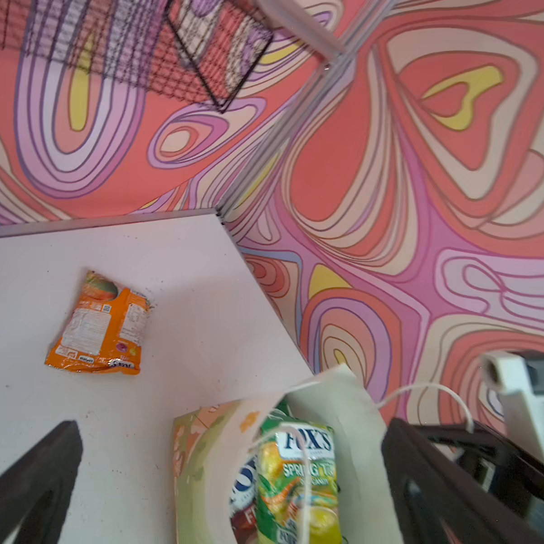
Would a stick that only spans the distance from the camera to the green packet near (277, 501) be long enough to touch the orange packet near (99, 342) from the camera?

no

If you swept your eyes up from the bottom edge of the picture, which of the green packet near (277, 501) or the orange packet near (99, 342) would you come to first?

the green packet

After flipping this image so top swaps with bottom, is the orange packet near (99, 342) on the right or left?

left

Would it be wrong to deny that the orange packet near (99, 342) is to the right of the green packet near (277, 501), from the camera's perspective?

no

